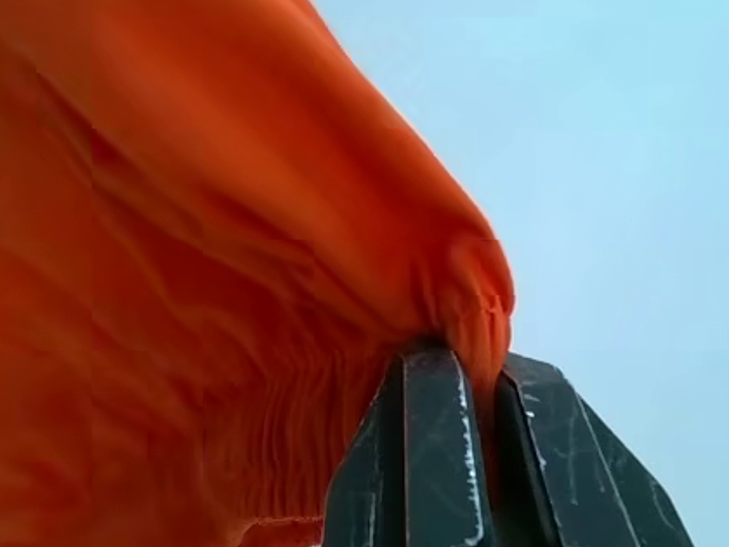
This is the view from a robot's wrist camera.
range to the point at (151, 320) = 124 mm
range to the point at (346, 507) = 64 mm
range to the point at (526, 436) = 69 mm
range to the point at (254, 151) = 95 mm
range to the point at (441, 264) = 88 mm
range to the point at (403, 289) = 90 mm
